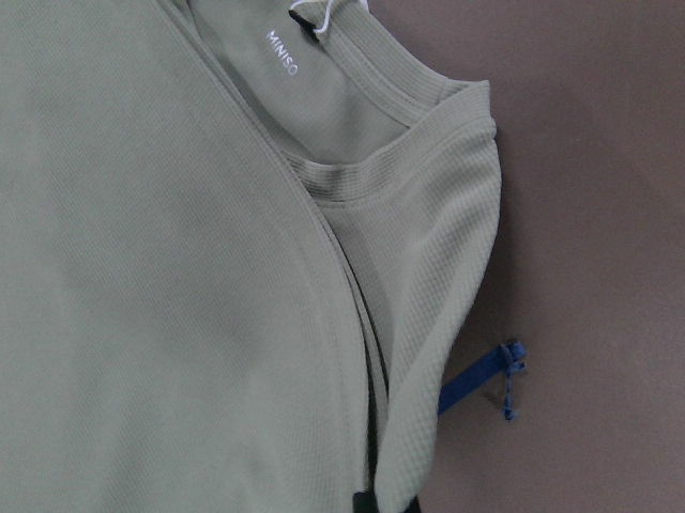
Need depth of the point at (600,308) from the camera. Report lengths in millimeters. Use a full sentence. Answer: Seen from the camera, the point at (600,308) lies at a depth of 222 millimeters.
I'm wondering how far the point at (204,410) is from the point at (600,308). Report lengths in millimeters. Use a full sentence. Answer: The point at (204,410) lies at a distance from the point at (600,308) of about 198 millimeters.
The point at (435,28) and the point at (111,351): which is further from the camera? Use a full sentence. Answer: Depth comparison of the point at (435,28) and the point at (111,351): the farther is the point at (111,351).
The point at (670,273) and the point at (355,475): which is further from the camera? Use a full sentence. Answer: In this photo, of the point at (670,273) and the point at (355,475), the more distant one is the point at (670,273).
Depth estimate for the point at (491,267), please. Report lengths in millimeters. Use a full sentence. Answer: The distance between the camera and the point at (491,267) comes out to 231 millimeters.
